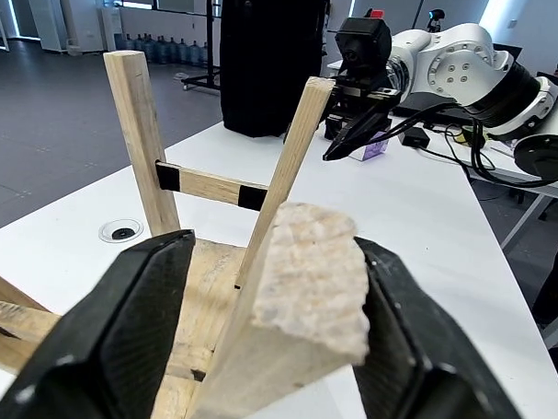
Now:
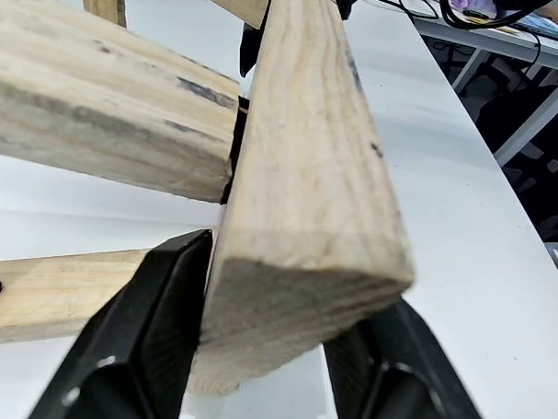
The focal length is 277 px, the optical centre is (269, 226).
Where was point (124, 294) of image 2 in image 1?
on the gripper
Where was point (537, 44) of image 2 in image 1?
out of view
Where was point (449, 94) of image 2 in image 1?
[500, 259]
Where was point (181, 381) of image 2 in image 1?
on the gripper
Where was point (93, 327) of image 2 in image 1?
on the gripper
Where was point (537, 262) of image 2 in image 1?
out of view
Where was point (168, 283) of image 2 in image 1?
on the gripper
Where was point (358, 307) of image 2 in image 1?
on the gripper
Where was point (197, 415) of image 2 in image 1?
out of view
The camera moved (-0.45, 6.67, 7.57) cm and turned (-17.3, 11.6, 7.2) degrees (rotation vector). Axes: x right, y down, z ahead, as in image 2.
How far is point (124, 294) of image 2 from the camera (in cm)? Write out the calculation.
Match in image 1: it moves with the camera, so can't triangulate
Depth ≈ 6.0 cm
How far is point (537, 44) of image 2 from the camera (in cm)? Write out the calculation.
Match in image 1: out of view, so can't triangulate
Depth ≈ 65.7 cm
